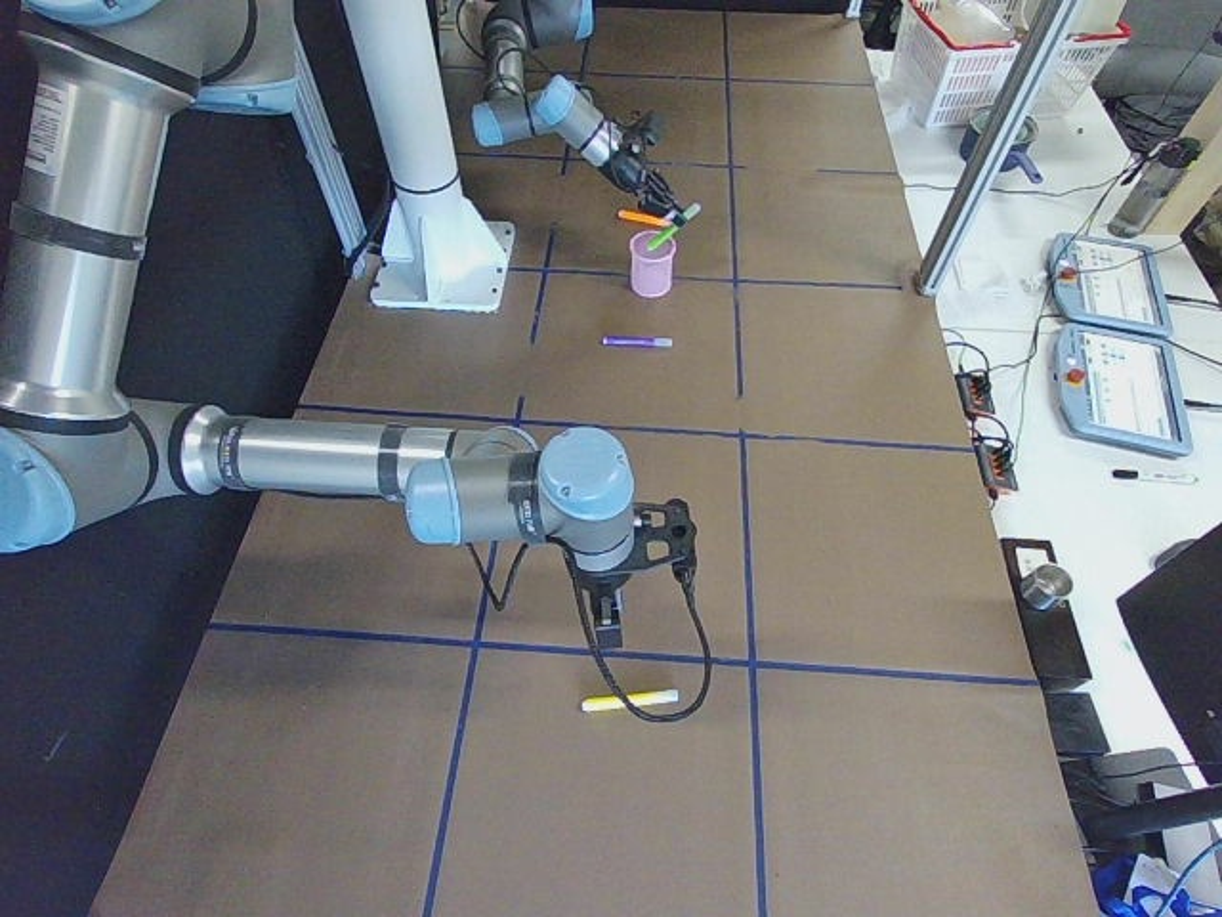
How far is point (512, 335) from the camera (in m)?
1.38
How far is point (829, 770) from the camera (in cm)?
92.8
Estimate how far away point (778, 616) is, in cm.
104.8
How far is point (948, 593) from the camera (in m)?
1.07
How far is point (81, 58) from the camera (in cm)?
51.1
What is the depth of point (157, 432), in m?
0.70
